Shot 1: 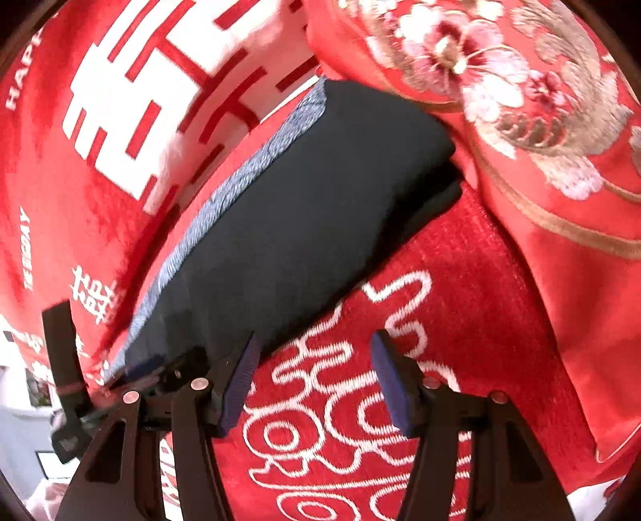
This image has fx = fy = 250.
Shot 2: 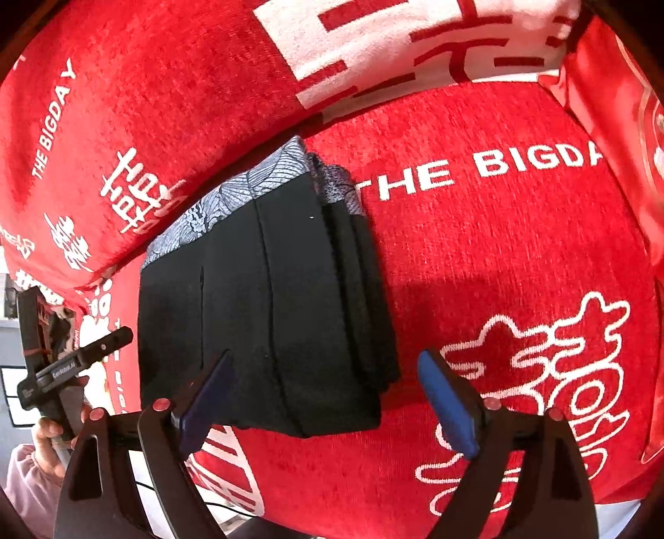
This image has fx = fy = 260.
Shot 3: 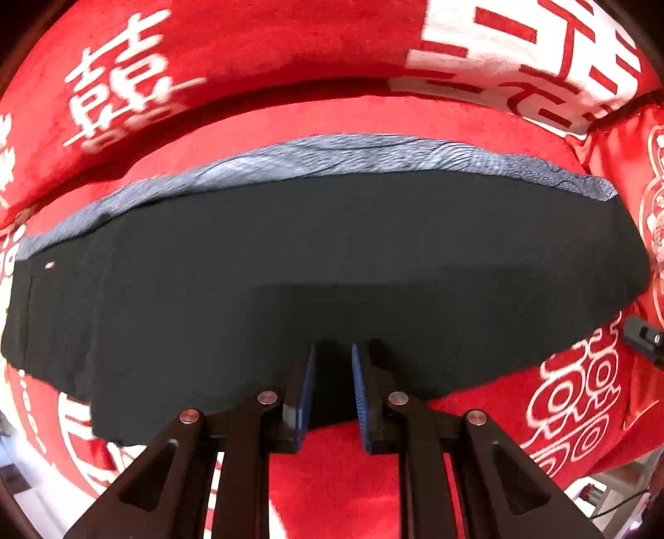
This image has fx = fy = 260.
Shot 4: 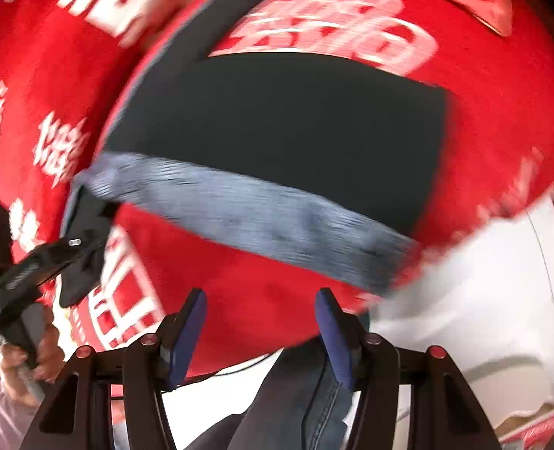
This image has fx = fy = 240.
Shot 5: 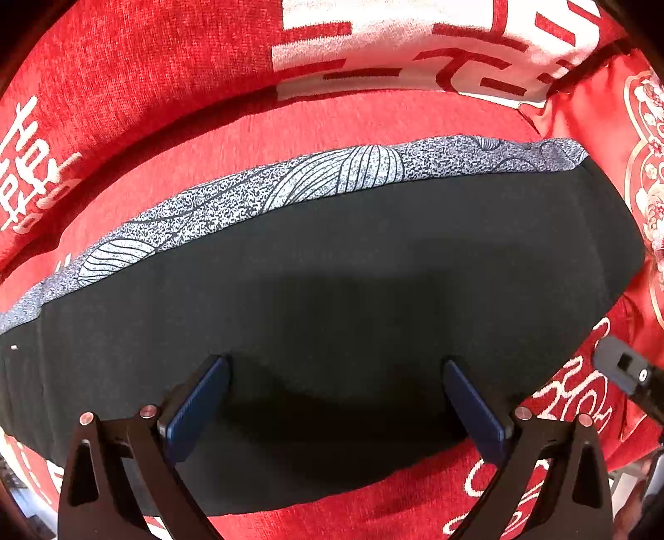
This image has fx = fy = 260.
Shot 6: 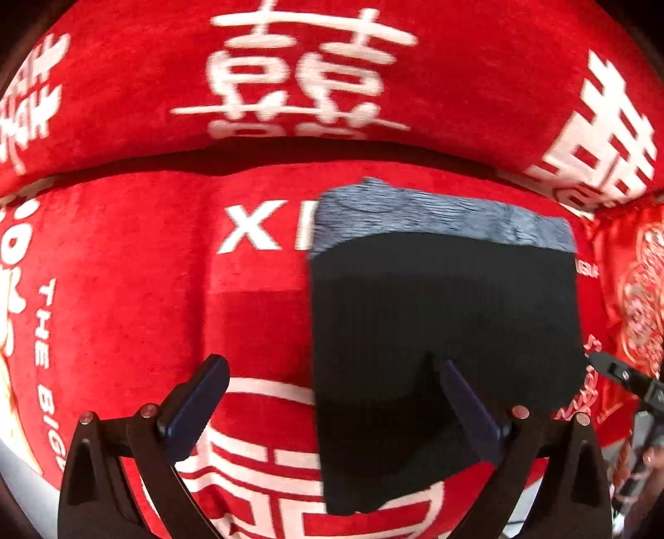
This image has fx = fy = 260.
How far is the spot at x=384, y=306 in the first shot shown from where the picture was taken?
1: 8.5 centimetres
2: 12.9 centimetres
2
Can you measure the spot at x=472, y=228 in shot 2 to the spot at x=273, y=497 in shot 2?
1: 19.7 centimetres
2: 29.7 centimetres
2
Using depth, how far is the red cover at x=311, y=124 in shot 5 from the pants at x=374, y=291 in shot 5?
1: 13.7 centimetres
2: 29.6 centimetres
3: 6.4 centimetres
1
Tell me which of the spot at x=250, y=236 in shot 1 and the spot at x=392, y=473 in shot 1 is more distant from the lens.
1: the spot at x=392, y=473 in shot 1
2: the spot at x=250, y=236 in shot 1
2
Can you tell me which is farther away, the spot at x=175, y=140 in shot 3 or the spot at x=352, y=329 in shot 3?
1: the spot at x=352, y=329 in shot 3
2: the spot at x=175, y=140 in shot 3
2
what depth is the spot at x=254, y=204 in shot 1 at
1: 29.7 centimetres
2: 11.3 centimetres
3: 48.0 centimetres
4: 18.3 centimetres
4
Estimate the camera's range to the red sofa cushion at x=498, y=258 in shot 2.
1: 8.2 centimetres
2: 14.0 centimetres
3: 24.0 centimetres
2
